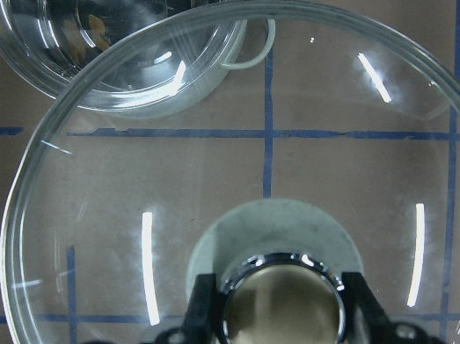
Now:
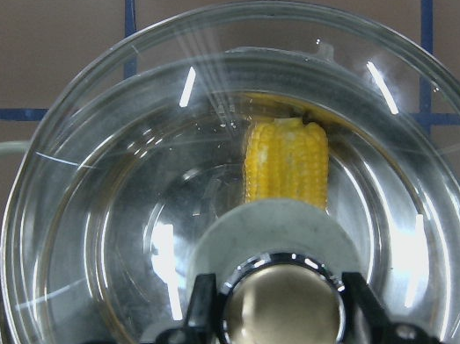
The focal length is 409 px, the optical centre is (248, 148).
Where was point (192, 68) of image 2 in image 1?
out of view
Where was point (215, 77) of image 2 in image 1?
out of view
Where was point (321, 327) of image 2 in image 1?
moved
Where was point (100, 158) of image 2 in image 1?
out of view
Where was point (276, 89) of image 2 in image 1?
out of view
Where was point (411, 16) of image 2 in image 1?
out of view
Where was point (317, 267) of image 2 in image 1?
moved
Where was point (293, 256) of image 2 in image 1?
moved
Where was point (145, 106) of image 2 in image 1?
out of view
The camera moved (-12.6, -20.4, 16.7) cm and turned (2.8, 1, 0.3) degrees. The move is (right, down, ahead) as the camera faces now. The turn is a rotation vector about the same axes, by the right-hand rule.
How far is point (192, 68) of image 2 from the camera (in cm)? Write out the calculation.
Same point in image 1: out of view, so can't triangulate
Estimated depth ≈ 21.8 cm
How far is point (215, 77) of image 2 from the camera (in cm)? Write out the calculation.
Same point in image 1: out of view, so can't triangulate
Estimated depth ≈ 22.2 cm
